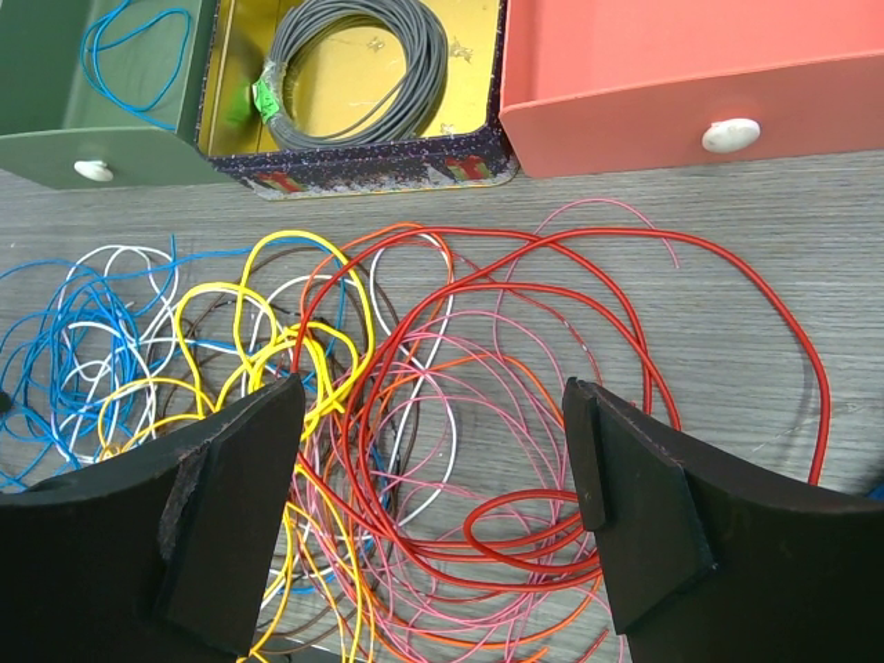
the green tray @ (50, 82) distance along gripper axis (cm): 31.3
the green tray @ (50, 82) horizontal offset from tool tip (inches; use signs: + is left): 11.4
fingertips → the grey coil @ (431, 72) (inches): 8.6
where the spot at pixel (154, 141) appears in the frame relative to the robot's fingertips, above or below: above
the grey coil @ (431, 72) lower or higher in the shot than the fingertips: higher
